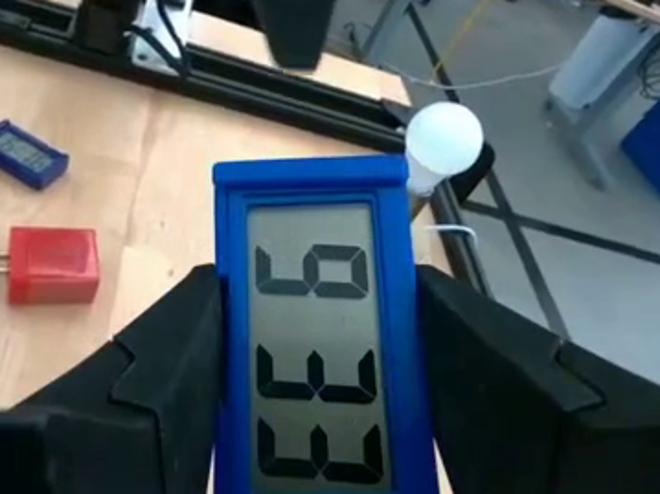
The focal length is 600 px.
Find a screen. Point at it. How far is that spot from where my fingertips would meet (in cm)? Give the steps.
Where the fingertips would meet: at (314, 288), depth ≈ 10.9 cm
Screen: at (313, 336), depth ≈ 9.9 cm
Forward = object depth − fingertip depth = 9.9 − 10.9 = -1.0 cm
Right of the fingertips ≈ -0.1 cm
Down from the fingertips ≈ 0.6 cm
Distance = √(forward² + right² + down²) = √((-1.0)² + (-0.1)² + 0.6²) = 1.2 cm
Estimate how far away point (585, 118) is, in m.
2.941
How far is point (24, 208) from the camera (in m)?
0.441
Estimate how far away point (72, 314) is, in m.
0.393
